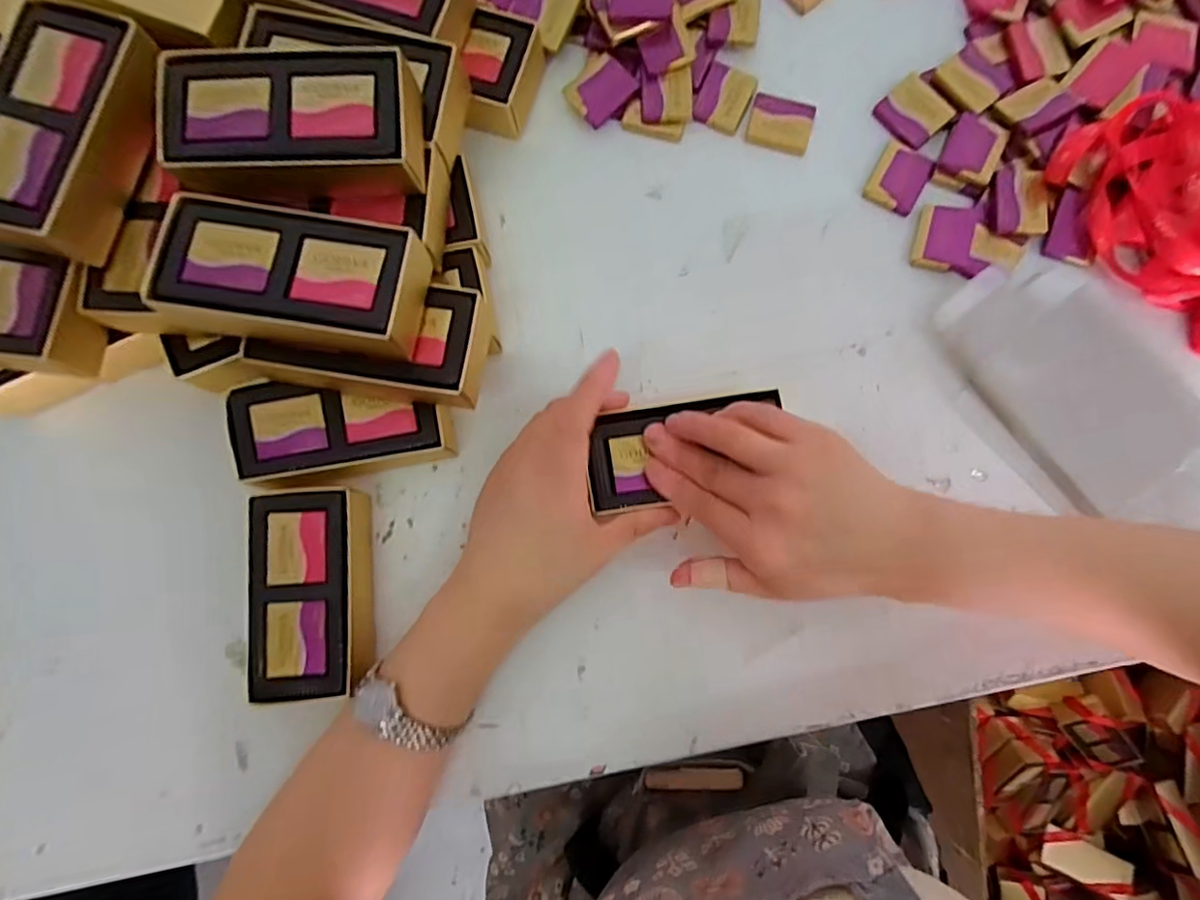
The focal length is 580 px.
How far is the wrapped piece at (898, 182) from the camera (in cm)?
35.8
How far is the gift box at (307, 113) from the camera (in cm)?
28.7
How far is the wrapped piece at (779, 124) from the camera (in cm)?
36.5
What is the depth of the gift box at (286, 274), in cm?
27.6
